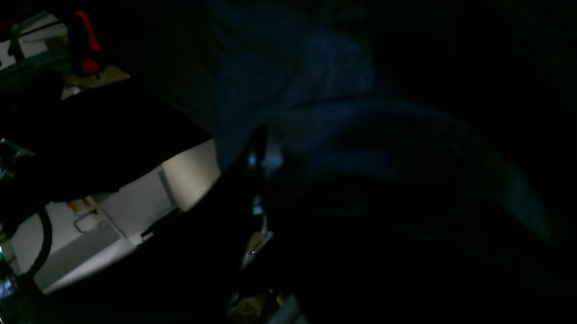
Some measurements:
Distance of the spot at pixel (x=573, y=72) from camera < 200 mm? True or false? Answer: true
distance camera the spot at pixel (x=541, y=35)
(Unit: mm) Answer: 78 mm
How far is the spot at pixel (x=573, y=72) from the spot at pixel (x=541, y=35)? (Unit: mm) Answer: 15 mm
